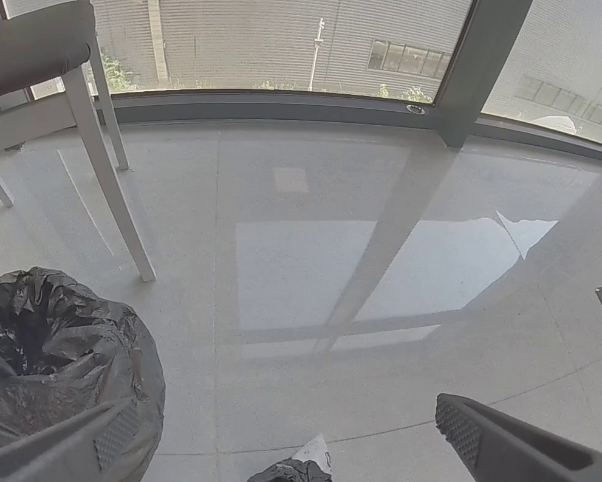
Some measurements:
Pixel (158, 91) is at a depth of 0.900 m.
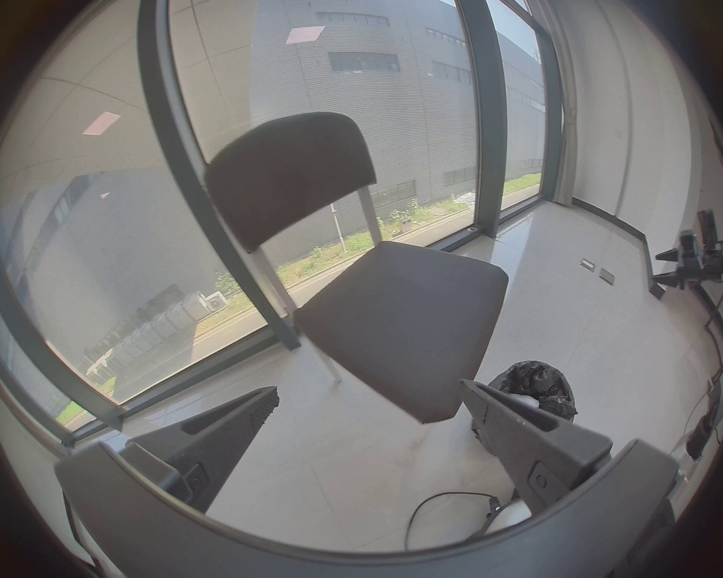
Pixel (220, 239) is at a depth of 0.493 m.
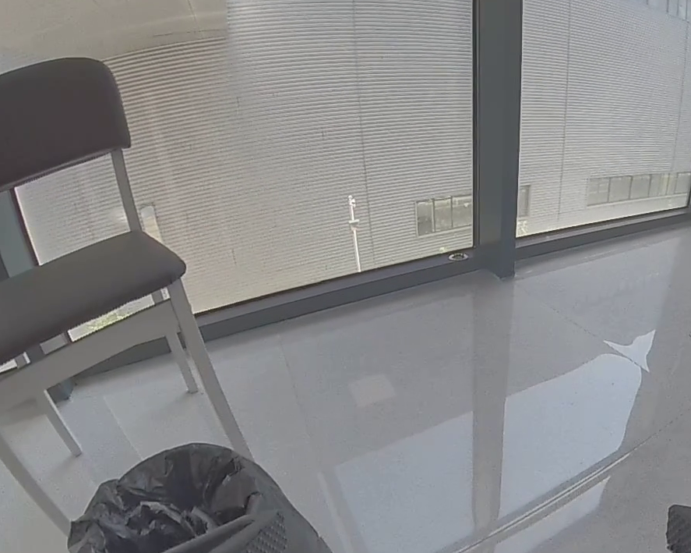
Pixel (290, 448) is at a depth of 0.818 m.
